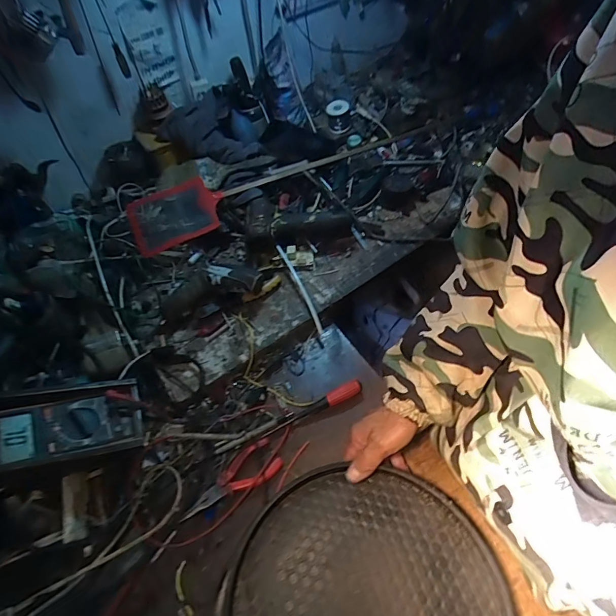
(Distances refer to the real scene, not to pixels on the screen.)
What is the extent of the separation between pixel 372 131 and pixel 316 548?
0.87 metres

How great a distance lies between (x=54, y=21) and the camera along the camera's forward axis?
62.2cm

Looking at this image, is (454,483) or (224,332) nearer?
(454,483)

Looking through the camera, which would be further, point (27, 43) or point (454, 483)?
point (27, 43)

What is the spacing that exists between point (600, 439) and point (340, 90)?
983mm

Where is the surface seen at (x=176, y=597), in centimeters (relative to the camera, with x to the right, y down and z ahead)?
(-15.7, 34.4, 46.6)

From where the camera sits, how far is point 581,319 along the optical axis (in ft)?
0.72

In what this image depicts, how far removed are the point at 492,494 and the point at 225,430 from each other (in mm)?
364

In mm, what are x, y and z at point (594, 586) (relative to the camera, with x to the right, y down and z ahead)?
(232, 226, 317)

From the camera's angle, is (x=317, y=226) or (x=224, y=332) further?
(x=317, y=226)

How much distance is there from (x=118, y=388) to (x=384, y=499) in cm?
38.7

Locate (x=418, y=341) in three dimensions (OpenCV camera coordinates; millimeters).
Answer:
(127, 39, 448)

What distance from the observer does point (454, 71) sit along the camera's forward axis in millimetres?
974

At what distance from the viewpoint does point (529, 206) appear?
0.26m

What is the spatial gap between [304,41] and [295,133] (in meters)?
0.23

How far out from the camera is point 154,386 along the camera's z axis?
61.0 cm

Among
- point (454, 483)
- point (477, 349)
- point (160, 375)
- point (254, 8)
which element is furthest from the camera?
point (254, 8)

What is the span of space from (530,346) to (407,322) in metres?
0.96

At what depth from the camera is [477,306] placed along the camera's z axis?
0.41 meters

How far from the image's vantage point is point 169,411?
60.3 centimetres

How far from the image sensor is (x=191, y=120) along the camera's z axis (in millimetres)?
827

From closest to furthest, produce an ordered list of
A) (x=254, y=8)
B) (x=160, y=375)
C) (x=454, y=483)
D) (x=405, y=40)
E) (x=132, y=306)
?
(x=454, y=483), (x=160, y=375), (x=132, y=306), (x=254, y=8), (x=405, y=40)

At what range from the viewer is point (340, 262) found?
0.73m
